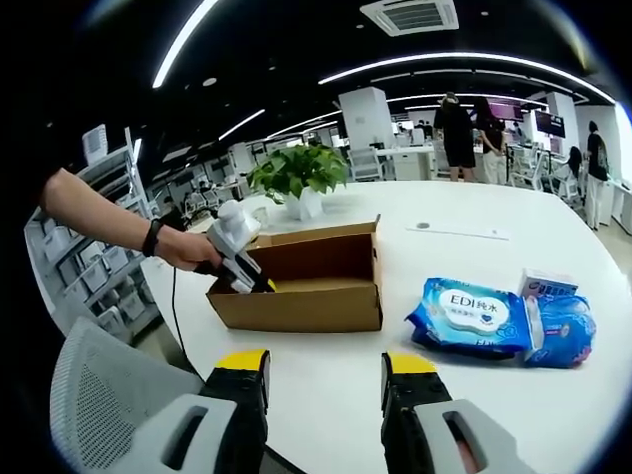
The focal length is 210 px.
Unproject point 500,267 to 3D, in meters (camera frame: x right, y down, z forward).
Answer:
(0.369, 0.052, 0.300)

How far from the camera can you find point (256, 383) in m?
0.067

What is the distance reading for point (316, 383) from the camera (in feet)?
0.735

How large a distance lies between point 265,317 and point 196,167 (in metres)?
5.984

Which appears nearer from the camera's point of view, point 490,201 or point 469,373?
point 469,373

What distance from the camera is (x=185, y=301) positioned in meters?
0.489

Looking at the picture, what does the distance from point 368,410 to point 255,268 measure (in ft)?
0.973

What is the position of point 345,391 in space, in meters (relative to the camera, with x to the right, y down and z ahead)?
(0.034, 0.186, 0.204)

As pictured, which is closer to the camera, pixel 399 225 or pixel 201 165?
pixel 399 225

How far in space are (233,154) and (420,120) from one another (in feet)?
17.659

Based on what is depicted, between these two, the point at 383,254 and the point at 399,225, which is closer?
the point at 383,254

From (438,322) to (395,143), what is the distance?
18.275 feet

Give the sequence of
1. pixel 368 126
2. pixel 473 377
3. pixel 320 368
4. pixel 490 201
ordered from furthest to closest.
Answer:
1. pixel 368 126
2. pixel 490 201
3. pixel 320 368
4. pixel 473 377

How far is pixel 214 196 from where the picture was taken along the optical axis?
482.3 centimetres

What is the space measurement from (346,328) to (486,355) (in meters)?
0.210

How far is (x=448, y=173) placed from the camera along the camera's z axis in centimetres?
255.6

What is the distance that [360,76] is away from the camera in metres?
3.844

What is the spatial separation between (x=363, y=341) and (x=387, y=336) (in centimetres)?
3.6

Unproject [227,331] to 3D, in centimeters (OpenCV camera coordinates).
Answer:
(-17.3, 17.8, 35.2)

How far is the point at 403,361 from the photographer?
80 millimetres

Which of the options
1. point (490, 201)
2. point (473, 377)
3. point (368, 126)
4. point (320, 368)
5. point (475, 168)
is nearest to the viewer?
point (473, 377)

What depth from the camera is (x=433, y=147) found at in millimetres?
2548

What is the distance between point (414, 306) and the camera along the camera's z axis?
11.82 inches
